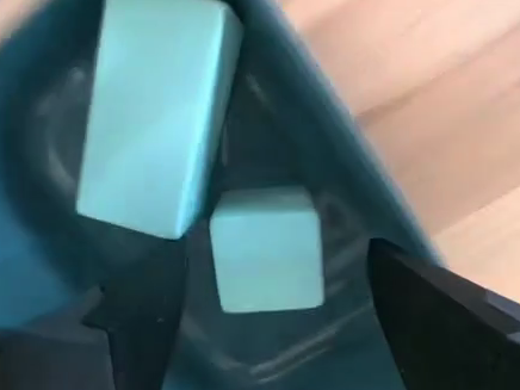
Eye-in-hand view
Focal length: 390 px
Compared with the fingertips, the block near (265, 220) sits off to the side by 0.4 cm left.
Measured in the wrist cam image, the block near (265, 220)'s vertical distance from the end effector's aim line is 1.3 cm up.
